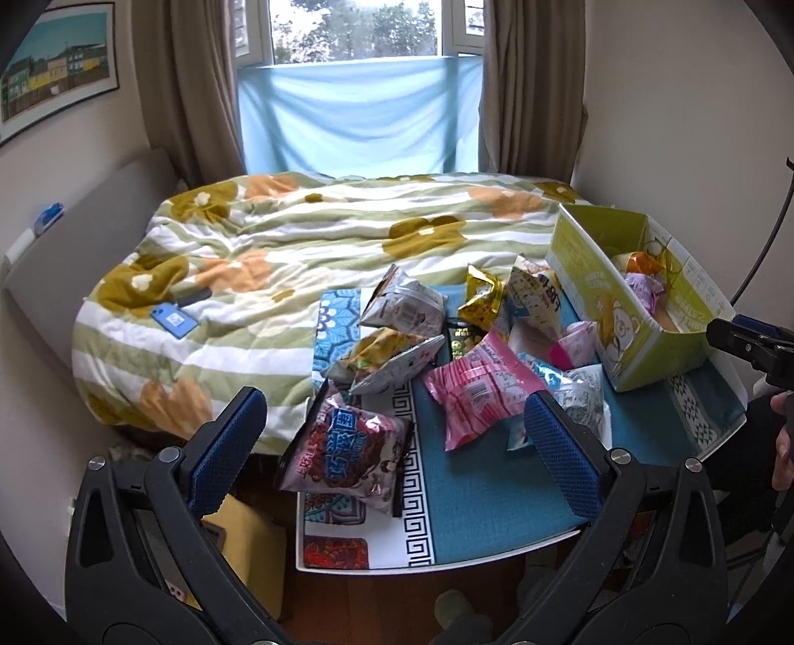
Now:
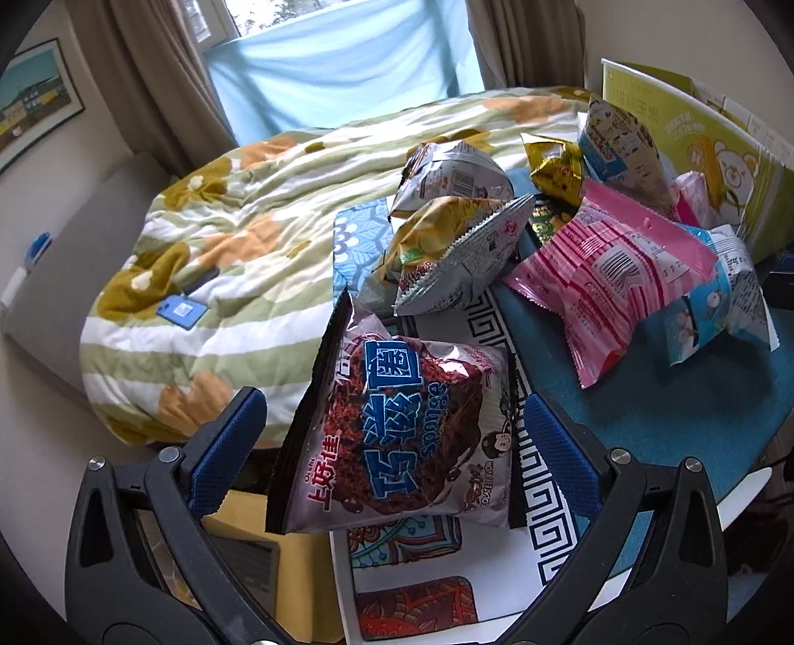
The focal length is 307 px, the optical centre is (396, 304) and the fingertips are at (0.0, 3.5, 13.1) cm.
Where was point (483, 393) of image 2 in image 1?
[385, 440]
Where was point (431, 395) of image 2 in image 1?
[359, 436]
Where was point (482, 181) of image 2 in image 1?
[423, 310]
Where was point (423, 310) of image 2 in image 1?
[365, 392]
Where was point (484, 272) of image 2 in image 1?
[404, 376]
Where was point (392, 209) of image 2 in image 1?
[362, 317]
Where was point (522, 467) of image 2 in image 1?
[404, 485]
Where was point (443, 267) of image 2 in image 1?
[379, 374]
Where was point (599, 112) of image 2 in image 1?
[516, 278]
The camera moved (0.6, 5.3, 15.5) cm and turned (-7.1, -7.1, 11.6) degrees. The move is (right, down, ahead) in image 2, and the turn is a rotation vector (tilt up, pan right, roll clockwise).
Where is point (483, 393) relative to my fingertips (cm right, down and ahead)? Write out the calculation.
Same point in image 1: (385, 440)
Lens distortion: too large to triangulate
Depth by eye ≈ 13.8 cm
Right of the camera ≈ 4.1 cm
Down from the camera ≈ 4.2 cm
From the fingertips = (right, down, depth) − fingertips = (4.1, 4.2, 13.8) − (0.0, 3.5, 13.1) = (4.1, 0.7, 0.7) cm
Would closing now pinch that exact spot? maybe
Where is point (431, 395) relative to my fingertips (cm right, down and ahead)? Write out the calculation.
Same point in image 1: (359, 436)
Lens distortion: too large to triangulate
Depth by eye ≈ 12.5 cm
Right of the camera = (x − centre x) × depth / focal length = (431 − 396) × 12.5 / 307 = 1.4 cm
Down from the camera = (y − centre y) × depth / focal length = (395 − 304) × 12.5 / 307 = 3.7 cm
From the fingertips = (right, down, depth) − fingertips = (1.4, 3.7, 12.5) − (0.0, 3.5, 13.1) = (1.4, 0.2, -0.6) cm
Would closing now pinch that exact spot? yes
